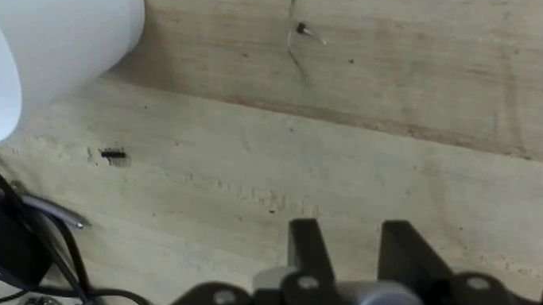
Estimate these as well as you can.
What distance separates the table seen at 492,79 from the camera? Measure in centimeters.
22.5
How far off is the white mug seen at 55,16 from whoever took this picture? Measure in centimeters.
22.0
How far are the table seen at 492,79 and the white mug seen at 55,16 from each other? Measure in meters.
0.166
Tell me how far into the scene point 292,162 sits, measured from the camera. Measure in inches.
11.1
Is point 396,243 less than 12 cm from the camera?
No.
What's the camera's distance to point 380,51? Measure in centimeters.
23.8
